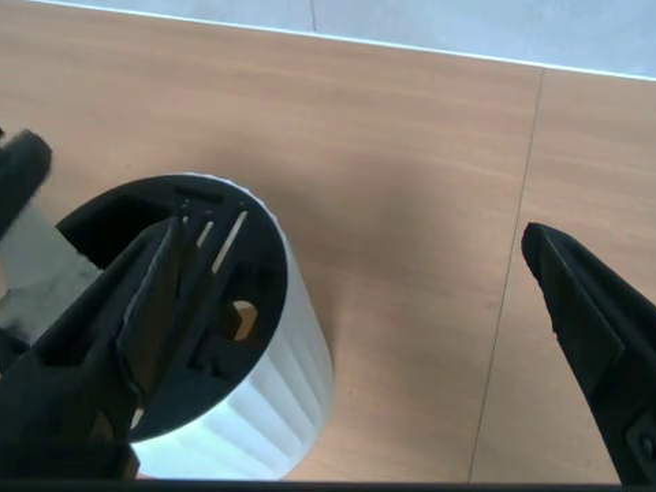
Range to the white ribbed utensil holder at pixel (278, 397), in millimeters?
240 millimeters
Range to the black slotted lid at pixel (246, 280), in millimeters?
225 millimeters
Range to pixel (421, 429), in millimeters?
378 millimeters
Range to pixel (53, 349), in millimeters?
76 millimeters
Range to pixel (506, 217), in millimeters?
489 millimeters
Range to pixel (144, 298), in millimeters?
90 millimeters
